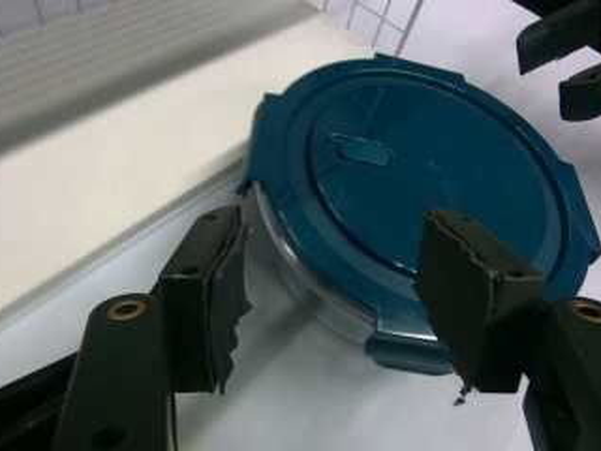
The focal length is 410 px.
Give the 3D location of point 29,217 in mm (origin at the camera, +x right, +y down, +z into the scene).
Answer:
(-126, -4, 186)

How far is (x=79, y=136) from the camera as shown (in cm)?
21.5

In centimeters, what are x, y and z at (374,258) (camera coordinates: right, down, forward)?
(2.7, 1.2, 14.7)

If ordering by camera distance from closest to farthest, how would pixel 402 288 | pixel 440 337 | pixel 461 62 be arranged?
pixel 440 337
pixel 402 288
pixel 461 62

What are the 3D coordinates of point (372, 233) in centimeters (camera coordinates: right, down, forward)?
(2.7, 0.3, 15.1)

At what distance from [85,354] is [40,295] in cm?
14.4

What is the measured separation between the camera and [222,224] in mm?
94

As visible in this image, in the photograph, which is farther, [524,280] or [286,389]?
[286,389]

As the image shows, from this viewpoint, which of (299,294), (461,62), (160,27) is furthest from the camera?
(461,62)

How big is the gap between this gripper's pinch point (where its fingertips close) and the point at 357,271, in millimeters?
33

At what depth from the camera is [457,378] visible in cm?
20.2

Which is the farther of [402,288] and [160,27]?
[160,27]

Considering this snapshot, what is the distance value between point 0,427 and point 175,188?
0.529 feet

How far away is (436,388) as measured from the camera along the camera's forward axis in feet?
0.649

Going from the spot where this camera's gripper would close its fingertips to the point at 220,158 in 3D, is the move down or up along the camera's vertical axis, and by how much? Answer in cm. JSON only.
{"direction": "up", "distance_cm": 4.5}

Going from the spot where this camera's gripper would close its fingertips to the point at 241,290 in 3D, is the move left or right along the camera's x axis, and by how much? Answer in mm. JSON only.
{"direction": "left", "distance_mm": 22}

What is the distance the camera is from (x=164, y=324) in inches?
2.71

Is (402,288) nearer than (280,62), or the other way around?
(402,288)

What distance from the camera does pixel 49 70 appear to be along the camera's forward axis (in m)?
0.234

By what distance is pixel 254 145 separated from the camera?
164 mm

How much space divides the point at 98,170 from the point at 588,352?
0.212 m

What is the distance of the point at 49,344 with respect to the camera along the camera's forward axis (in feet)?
0.564

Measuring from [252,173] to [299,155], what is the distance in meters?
0.022

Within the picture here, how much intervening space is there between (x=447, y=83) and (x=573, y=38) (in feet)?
0.238

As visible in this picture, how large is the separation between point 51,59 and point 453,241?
257 mm

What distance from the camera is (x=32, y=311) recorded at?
0.177 metres

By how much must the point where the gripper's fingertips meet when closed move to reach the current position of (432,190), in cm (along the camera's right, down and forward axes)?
(4.6, -2.2, 5.5)
